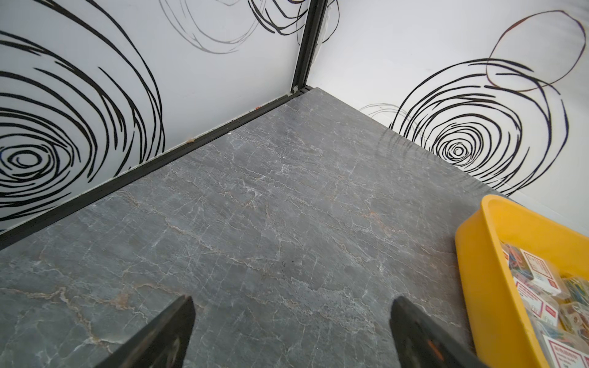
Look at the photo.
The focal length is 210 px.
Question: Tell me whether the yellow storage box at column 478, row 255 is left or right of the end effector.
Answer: right

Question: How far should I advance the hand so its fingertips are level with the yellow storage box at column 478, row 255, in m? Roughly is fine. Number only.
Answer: 0.12

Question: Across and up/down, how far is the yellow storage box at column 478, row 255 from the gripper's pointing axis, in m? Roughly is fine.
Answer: right: 0.22; down: 0.09

